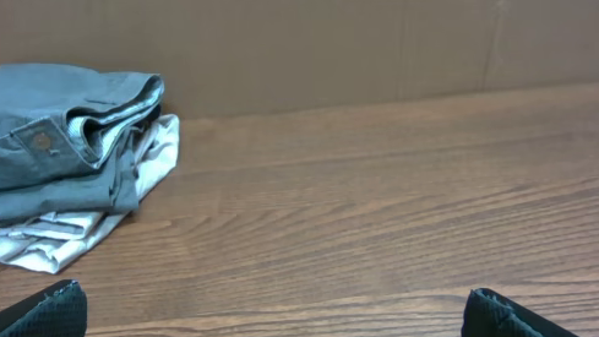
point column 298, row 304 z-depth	30.2 cm
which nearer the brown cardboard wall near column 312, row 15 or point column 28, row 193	point column 28, row 193
